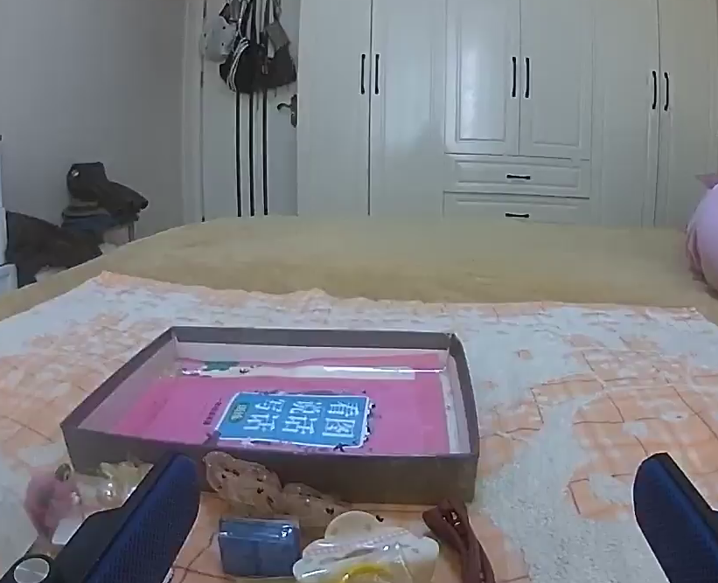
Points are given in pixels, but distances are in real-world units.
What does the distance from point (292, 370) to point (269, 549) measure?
28.8 centimetres

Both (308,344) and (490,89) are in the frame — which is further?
(490,89)

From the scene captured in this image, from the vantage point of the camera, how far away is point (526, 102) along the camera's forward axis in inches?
103.28

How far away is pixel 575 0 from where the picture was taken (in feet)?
7.98

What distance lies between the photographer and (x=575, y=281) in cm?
94.5

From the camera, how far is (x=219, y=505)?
32.5 centimetres

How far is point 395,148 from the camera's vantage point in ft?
9.18

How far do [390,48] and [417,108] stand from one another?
1.211 feet

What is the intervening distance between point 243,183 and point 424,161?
1326mm

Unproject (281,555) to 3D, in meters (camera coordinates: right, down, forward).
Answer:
(-0.044, 0.137, 0.256)

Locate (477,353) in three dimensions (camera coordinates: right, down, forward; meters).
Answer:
(0.127, 0.067, 0.568)

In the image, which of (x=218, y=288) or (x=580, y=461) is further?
(x=218, y=288)

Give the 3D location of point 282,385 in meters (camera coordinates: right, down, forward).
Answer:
(-0.074, 0.088, 0.505)

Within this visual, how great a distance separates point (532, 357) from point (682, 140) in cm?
267.4

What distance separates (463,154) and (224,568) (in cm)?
271.2

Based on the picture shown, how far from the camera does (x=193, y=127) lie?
346.9 centimetres

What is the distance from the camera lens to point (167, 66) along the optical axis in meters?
3.19

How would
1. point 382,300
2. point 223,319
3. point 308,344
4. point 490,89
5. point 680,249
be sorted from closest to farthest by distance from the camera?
point 308,344, point 223,319, point 382,300, point 680,249, point 490,89

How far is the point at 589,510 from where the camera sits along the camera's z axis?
0.968 feet

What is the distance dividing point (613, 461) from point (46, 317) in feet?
2.44

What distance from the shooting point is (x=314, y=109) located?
2.81 m

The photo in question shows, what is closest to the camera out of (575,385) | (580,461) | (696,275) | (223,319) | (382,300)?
(580,461)
